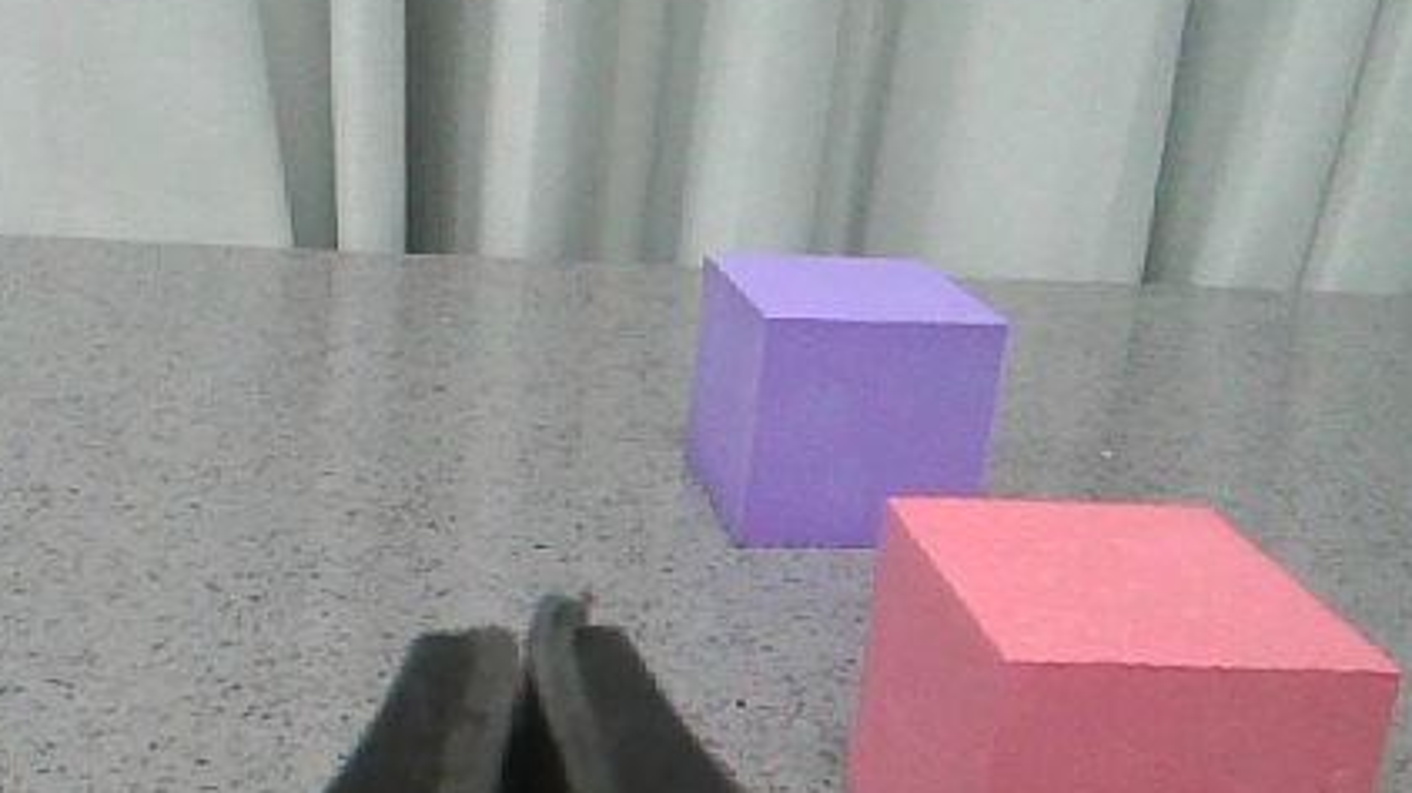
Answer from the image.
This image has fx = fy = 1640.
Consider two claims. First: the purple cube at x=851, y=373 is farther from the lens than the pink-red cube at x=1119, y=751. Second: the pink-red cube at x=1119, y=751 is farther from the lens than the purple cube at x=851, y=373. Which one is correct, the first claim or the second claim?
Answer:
the first claim
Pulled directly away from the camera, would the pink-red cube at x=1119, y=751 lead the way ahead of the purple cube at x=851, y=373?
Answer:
no
